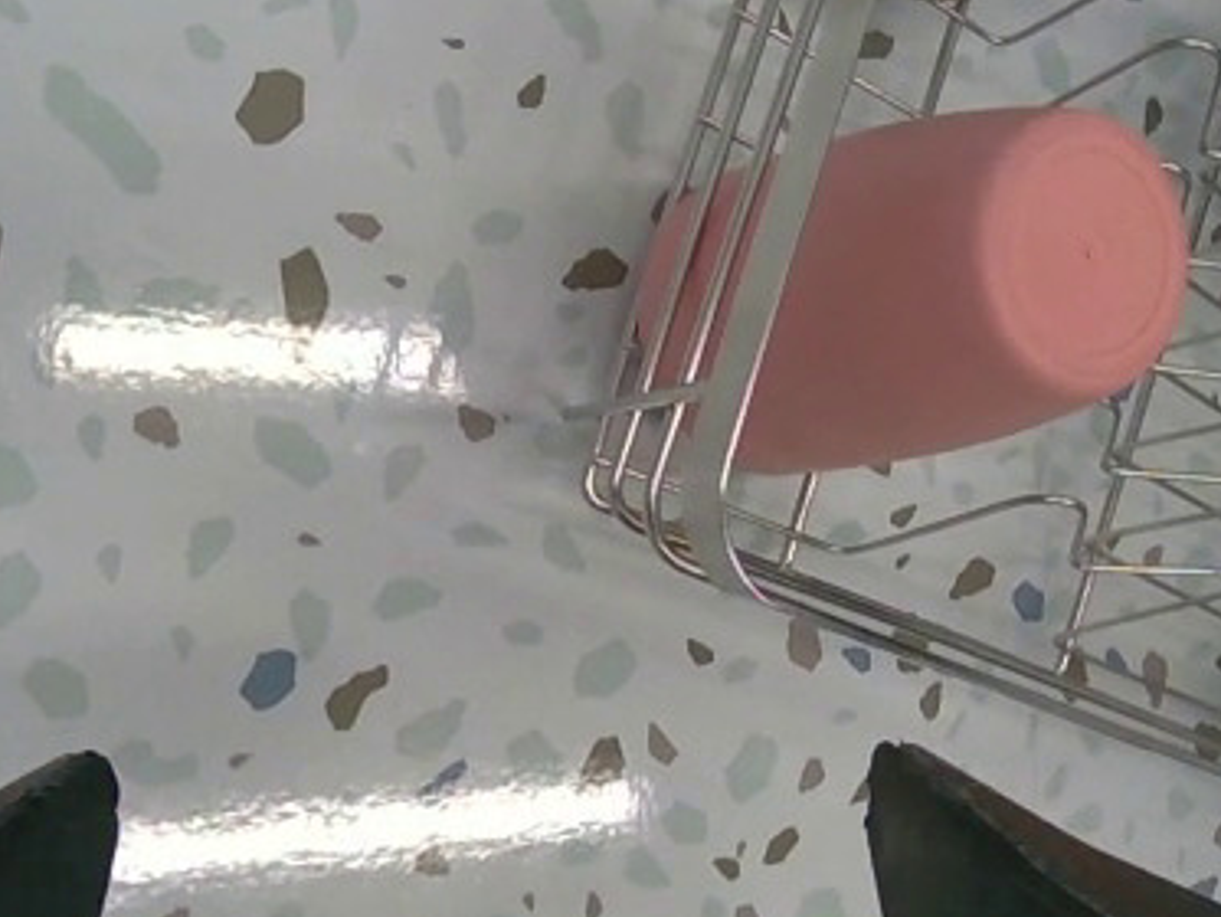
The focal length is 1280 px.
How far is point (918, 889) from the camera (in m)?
0.129
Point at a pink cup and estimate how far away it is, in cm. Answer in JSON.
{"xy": [990, 266], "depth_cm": 22.2}
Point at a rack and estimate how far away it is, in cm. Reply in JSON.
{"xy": [1144, 564], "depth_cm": 43.5}
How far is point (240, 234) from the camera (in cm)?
29.6
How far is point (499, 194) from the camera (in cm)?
32.2
